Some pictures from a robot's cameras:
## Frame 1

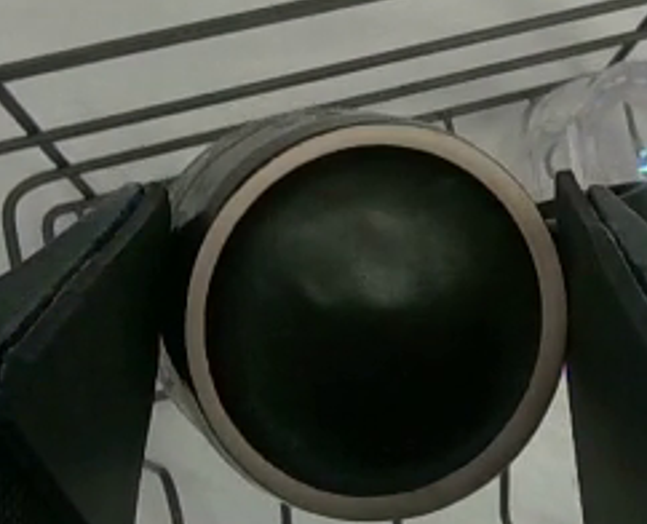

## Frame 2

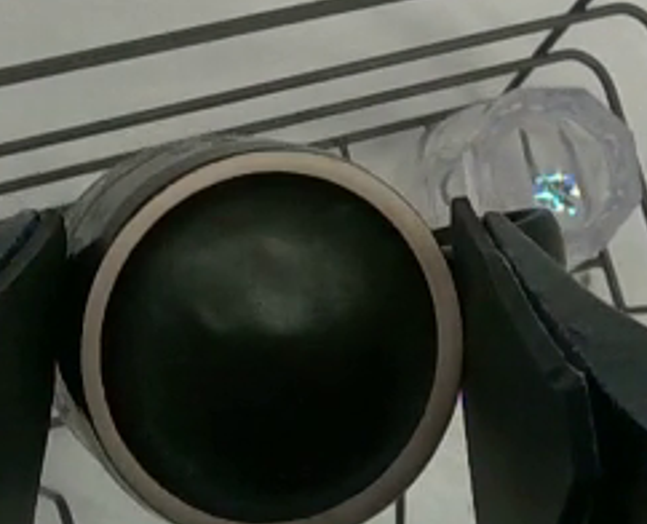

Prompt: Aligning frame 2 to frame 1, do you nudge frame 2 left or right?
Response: right

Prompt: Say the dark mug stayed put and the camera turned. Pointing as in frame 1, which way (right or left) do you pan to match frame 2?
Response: right

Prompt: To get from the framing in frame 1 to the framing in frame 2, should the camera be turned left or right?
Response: right

